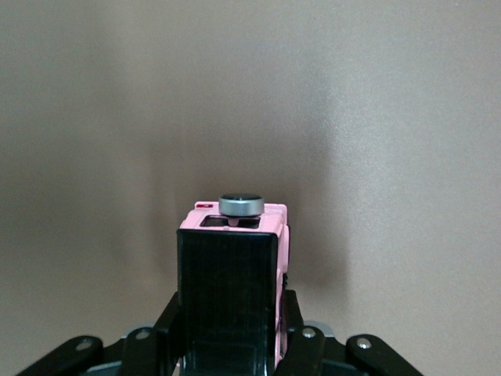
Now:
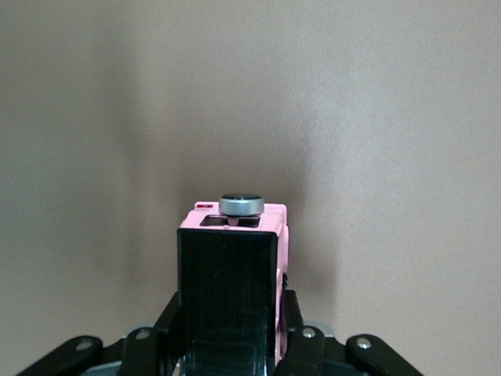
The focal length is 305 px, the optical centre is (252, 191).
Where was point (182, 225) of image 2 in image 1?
moved
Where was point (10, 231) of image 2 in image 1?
out of view
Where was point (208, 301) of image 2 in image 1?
moved
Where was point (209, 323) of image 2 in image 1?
moved
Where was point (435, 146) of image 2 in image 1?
[419, 365]
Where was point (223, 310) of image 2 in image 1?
moved
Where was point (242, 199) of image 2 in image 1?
moved
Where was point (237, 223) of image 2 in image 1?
moved
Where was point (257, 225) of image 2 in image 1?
moved
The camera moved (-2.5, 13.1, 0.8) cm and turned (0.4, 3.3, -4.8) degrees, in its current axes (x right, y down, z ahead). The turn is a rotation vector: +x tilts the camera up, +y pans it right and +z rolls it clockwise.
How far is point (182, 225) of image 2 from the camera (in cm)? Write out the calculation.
In image 1: it moved, so can't triangulate
Depth ≈ 12.5 cm
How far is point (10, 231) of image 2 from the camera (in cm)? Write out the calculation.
In image 1: out of view, so can't triangulate
Depth ≈ 19.5 cm
